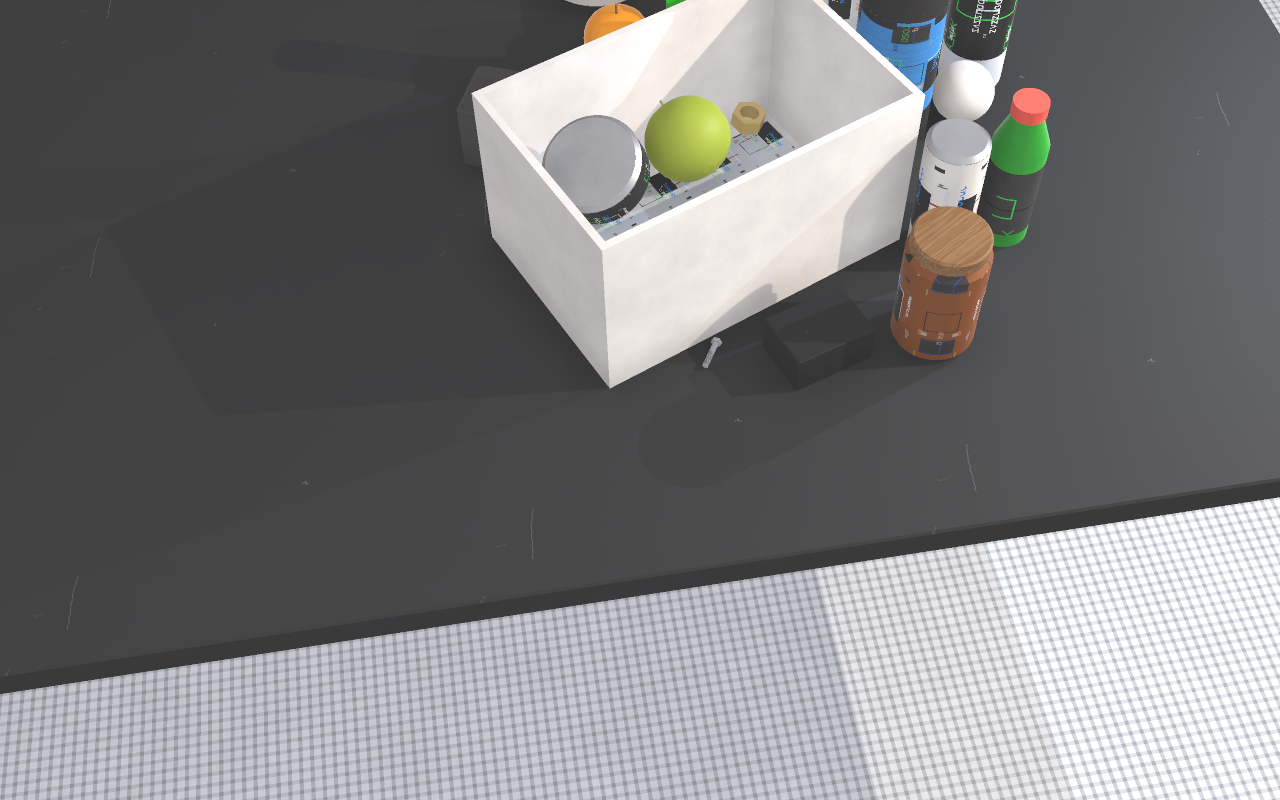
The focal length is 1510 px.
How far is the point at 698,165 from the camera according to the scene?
123.3 cm

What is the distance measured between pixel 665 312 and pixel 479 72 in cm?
39.1

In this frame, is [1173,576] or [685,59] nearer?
[685,59]

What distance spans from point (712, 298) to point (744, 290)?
3.4 centimetres

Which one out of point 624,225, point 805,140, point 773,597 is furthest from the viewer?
point 773,597

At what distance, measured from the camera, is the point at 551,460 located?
1204 mm

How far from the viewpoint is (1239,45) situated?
4.840 ft

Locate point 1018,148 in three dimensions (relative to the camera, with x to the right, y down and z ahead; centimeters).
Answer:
(31.0, -20.6, 123.8)

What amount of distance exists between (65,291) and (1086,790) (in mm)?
1213

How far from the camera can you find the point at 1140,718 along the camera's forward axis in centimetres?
177.3

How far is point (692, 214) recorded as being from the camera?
1.14 metres

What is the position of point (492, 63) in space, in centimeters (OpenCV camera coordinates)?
(-14.4, -32.9, 147.9)

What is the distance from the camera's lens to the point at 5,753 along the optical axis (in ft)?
5.81

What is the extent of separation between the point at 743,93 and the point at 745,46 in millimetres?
56

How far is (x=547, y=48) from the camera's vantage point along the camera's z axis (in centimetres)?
149.0

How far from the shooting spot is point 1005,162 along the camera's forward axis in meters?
1.25

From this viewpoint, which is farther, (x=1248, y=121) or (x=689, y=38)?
(x=1248, y=121)
